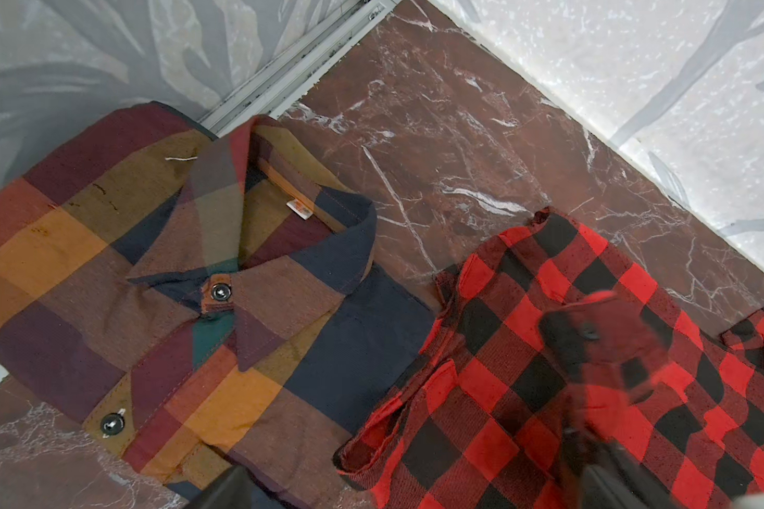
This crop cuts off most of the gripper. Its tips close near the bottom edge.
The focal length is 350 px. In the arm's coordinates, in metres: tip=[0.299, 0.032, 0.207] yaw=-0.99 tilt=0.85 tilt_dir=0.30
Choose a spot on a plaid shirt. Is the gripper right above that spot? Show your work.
Plaid shirt: at (143, 301)
Where the gripper would land: (343, 453)
Gap right in the image ≈ -0.137 m
Gap up in the image ≈ 0.091 m
Image right, in the arm's axes = (cos(yaw), sin(yaw)) = (cos(-0.99), sin(-0.99)) = (0.549, -0.836)
Image up, in the arm's axes = (-sin(yaw), cos(yaw)) = (0.836, 0.549)
Move = gap right · image right + gap up · image up = -0.137 · (0.549, -0.836) + 0.091 · (0.836, 0.549) = (0.001, 0.164) m
Target = tip + move = (0.299, 0.032) + (0.001, 0.164) = (0.300, 0.196) m
Length of the move = √(0.001² + 0.164²) = 0.164 m
Lined up (within 0.02 m)? 0.164 ≥ 0.02, so no
